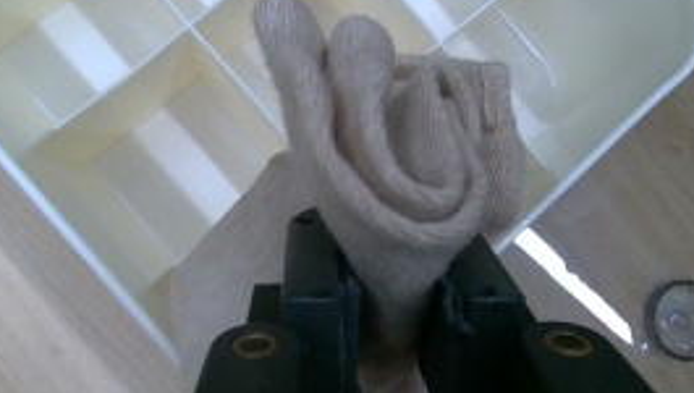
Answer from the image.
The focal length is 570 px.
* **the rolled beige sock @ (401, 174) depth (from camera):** 8.2 cm.
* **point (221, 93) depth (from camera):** 22.7 cm.
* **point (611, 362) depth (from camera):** 6.6 cm.
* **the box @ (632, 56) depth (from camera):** 21.7 cm.
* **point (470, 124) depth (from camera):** 8.9 cm.
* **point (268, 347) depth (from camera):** 7.0 cm.
